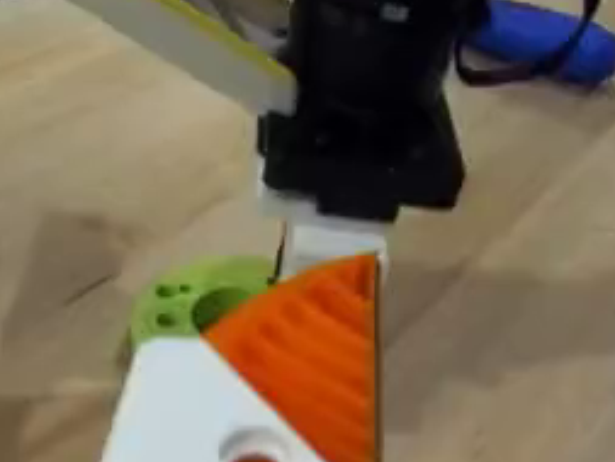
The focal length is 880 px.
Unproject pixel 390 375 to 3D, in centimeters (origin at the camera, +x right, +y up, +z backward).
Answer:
(3.7, -6.4, -39.0)

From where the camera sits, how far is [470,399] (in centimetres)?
38.1

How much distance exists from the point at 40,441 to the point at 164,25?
18.0 cm

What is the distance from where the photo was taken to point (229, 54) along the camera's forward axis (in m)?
0.266

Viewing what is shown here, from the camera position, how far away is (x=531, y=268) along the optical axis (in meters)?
0.458

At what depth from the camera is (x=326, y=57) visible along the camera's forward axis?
0.268 meters

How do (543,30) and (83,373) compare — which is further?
(543,30)

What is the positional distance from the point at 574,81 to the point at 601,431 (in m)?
0.331

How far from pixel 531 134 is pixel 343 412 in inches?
18.90

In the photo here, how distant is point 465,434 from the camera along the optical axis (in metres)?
0.364

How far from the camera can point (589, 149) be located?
55.9cm

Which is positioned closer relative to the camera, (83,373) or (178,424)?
(178,424)

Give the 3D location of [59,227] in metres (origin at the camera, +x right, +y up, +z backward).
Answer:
(-0.127, 0.002, -0.466)

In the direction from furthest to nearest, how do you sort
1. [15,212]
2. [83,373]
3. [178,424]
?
[15,212] > [83,373] > [178,424]

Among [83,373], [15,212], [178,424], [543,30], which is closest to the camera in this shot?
[178,424]

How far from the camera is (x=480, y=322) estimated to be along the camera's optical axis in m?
0.421

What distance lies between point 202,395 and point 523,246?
378mm

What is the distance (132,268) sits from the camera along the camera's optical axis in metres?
0.442

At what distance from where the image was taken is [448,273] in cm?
45.1

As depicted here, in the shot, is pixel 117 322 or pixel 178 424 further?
pixel 117 322

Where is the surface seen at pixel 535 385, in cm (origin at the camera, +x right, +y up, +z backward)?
(10.2, -6.9, -38.9)

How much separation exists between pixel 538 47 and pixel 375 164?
400 millimetres

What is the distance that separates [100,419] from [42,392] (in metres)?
0.029
